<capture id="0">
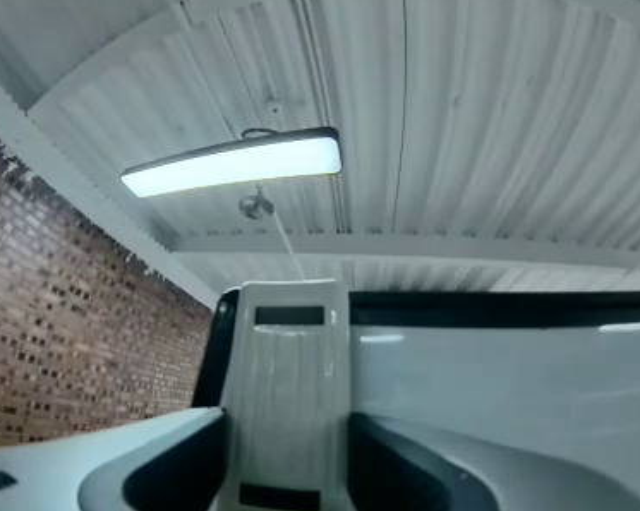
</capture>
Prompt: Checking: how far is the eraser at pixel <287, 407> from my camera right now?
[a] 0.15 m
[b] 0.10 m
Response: b

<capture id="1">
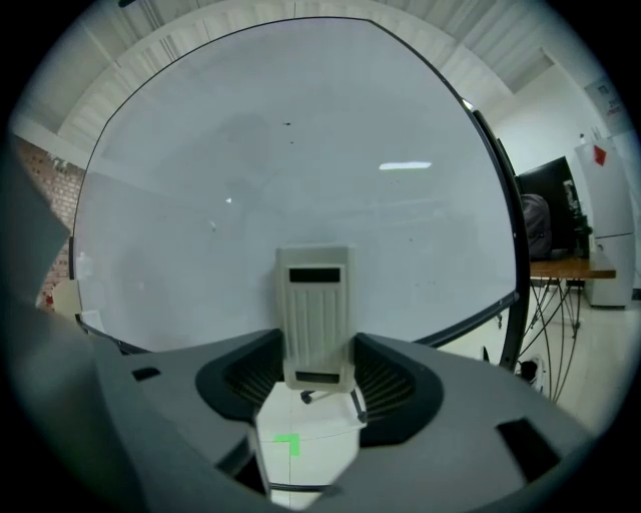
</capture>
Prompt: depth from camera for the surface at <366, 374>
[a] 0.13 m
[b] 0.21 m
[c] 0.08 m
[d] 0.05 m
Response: c

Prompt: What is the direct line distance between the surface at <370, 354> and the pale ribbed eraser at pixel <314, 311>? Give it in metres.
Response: 0.04 m

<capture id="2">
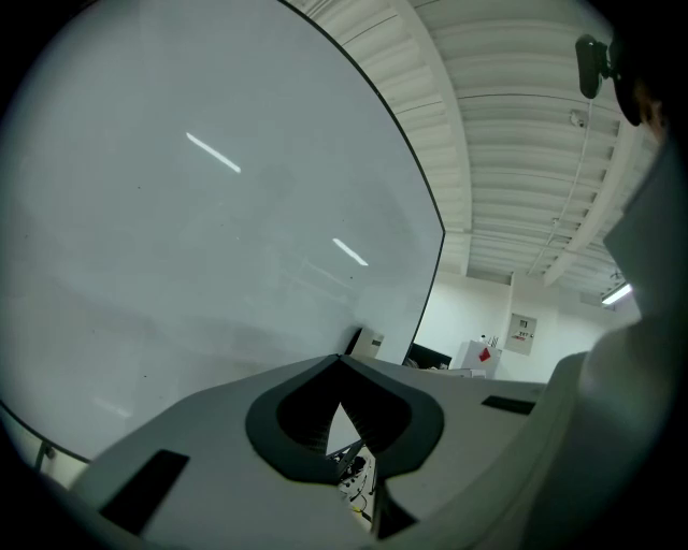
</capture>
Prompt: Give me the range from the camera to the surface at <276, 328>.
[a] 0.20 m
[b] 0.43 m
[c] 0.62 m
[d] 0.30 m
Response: a

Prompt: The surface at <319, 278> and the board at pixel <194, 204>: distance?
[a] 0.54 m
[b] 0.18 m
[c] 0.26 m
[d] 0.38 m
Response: b

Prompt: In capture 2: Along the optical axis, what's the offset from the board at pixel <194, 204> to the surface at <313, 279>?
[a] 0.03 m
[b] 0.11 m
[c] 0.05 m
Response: b

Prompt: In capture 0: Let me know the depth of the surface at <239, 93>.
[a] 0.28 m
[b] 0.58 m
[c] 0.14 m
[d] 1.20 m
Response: d

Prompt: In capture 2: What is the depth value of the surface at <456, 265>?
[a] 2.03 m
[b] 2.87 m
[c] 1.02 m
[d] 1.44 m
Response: b

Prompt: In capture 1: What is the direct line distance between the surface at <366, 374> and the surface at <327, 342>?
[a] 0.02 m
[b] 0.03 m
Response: b

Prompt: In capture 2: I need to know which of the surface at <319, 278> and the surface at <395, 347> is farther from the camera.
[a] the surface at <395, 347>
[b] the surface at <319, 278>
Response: a

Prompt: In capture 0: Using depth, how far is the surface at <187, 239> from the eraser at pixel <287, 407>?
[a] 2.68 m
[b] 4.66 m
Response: a

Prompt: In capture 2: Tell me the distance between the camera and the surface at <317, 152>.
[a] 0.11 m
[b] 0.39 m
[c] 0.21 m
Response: c

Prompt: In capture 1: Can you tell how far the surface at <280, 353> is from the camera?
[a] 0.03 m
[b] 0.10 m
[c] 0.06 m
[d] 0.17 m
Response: b

